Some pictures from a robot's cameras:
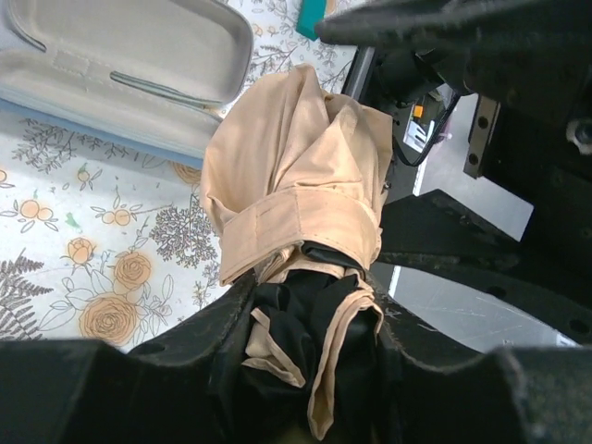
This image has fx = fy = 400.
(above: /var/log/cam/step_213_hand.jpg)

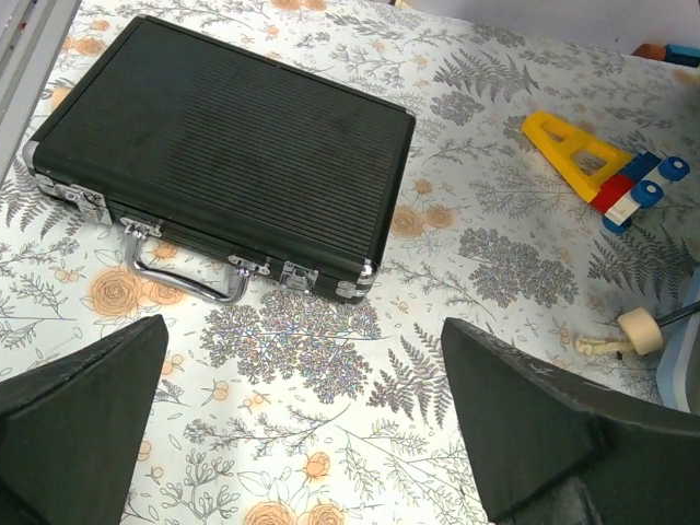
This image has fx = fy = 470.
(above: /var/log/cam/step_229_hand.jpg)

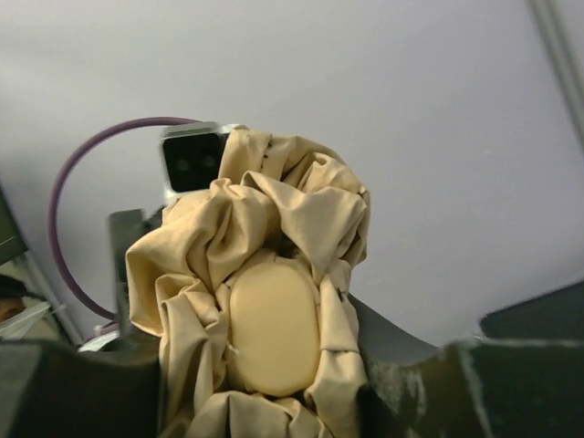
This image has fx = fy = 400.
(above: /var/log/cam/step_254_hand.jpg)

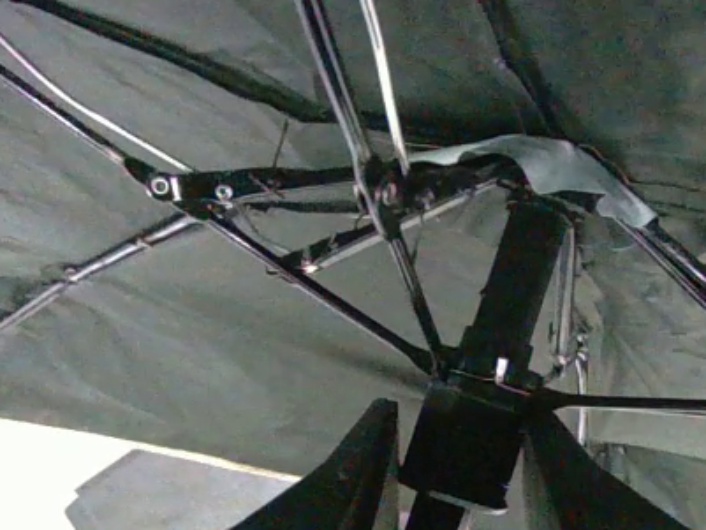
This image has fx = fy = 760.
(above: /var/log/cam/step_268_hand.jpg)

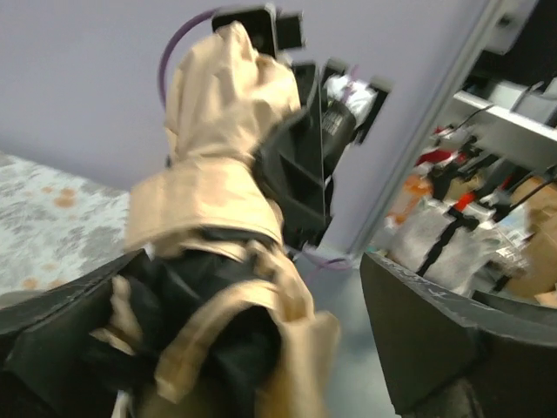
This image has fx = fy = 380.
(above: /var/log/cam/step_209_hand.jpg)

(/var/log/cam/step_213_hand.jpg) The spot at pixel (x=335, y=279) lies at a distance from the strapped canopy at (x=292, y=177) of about 4.0 centimetres.
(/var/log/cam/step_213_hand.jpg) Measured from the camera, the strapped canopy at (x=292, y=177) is 13.1 centimetres away.
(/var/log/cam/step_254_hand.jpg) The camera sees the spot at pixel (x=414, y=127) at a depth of 74.1 centimetres.
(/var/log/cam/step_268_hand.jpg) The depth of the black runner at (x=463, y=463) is 13.3 centimetres.
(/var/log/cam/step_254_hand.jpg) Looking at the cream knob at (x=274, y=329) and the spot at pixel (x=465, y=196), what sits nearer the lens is the cream knob at (x=274, y=329).
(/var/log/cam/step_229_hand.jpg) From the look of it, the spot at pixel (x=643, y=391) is 46.2 centimetres from the camera.
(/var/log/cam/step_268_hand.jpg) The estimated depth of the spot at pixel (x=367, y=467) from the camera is 10.3 centimetres.
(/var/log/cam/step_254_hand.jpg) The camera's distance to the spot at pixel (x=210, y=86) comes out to 68.5 centimetres.
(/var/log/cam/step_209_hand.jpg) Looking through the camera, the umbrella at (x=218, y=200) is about 11.8 centimetres away.
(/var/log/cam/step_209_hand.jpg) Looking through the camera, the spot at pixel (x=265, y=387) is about 9.2 centimetres away.
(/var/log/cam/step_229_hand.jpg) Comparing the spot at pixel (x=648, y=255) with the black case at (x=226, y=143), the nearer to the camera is the black case at (x=226, y=143).
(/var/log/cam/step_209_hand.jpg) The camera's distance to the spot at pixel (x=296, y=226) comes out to 18.7 centimetres.
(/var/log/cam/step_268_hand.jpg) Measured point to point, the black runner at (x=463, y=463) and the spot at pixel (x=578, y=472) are 3.9 centimetres apart.
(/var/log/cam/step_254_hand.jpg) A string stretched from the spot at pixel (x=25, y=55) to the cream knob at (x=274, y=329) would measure 77.5 centimetres.
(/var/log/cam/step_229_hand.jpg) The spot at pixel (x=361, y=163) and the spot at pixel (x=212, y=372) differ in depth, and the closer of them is the spot at pixel (x=212, y=372).
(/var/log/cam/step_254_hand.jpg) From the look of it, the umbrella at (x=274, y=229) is 9.7 centimetres from the camera.
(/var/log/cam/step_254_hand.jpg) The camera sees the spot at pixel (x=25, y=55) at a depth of 64.1 centimetres.
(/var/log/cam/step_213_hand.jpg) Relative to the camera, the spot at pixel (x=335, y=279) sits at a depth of 10.7 centimetres.
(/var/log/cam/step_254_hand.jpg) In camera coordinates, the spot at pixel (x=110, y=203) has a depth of 67.3 centimetres.
